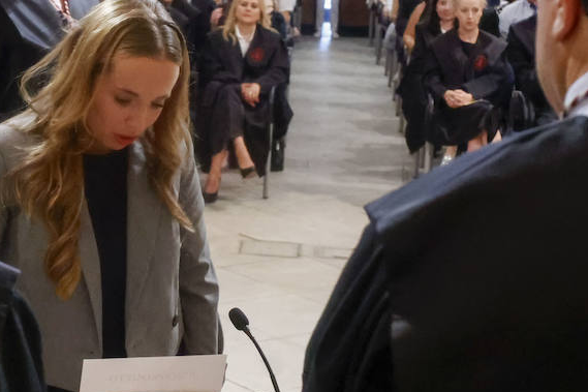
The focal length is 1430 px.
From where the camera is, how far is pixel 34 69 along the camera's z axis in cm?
292

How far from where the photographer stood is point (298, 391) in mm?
5362

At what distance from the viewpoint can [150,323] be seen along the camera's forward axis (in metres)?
2.77

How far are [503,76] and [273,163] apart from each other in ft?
5.60

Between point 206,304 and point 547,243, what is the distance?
166 cm

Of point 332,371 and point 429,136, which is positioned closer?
point 332,371

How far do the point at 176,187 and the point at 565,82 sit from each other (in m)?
1.44

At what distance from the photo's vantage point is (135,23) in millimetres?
2666

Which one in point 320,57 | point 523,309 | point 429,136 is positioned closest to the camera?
point 523,309

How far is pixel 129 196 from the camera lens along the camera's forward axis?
109 inches

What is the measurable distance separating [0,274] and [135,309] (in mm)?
1374

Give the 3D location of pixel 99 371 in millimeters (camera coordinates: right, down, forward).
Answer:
(-276, 250, 2029)

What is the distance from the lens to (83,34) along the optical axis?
268 centimetres

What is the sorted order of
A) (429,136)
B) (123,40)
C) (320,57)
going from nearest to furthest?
(123,40), (429,136), (320,57)

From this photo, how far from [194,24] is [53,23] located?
5.71 metres

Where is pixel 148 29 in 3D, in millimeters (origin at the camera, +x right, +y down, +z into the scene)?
(-274, -313, 2662)

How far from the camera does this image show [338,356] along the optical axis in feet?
4.58

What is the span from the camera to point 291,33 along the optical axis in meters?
15.4

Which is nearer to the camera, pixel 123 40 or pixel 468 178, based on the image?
pixel 468 178

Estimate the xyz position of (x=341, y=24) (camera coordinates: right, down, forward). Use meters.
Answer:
(0.76, -2.76, 22.90)

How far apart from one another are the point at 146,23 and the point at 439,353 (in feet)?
4.89

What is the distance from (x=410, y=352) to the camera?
4.35ft

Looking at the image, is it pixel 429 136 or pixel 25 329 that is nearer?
pixel 25 329
